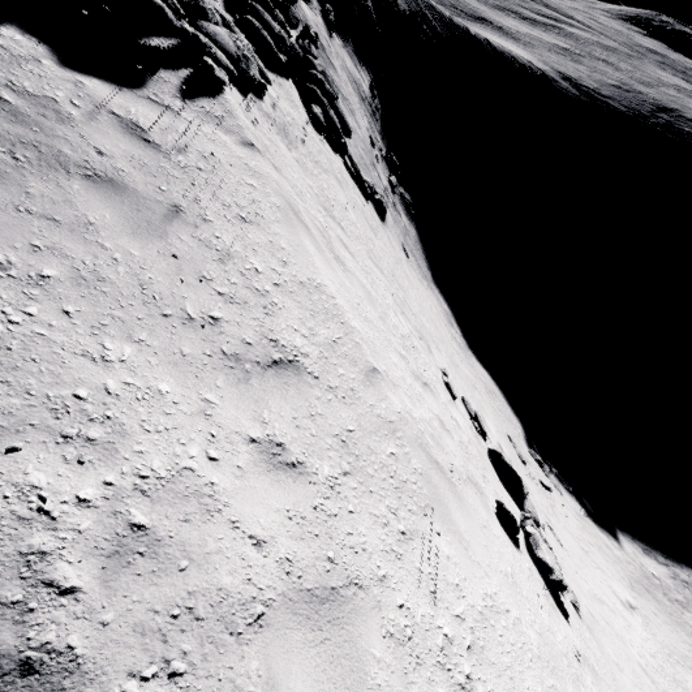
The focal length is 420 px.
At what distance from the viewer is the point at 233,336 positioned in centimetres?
422

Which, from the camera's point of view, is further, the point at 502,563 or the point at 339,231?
the point at 339,231

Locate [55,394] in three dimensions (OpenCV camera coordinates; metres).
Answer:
(-1.89, 0.30, 2.79)

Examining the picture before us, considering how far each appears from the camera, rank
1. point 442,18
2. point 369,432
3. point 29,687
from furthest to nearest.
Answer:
point 442,18 → point 369,432 → point 29,687

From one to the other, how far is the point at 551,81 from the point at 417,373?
55758mm

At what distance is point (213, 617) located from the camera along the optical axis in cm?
259

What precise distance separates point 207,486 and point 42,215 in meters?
2.67

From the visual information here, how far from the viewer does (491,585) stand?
4727 millimetres

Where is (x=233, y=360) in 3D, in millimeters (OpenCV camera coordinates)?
(-1079, 125, 4068)

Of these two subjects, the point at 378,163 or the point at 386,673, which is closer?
the point at 386,673

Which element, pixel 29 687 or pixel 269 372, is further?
pixel 269 372

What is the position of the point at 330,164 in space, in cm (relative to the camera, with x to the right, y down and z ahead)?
(-45, -532, 1188)

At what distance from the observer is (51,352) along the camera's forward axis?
2951 mm

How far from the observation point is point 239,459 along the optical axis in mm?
3461

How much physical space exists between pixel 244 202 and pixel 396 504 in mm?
4234

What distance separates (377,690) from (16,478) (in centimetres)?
267

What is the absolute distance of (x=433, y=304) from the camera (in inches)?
803

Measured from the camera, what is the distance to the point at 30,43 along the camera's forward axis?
4.63 meters

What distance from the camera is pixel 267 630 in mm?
2761

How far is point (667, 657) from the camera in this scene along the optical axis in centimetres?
1738

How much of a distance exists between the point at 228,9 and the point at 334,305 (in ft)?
34.4

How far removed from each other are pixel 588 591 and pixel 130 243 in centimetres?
1703

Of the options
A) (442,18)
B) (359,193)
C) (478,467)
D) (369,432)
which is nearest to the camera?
(369,432)
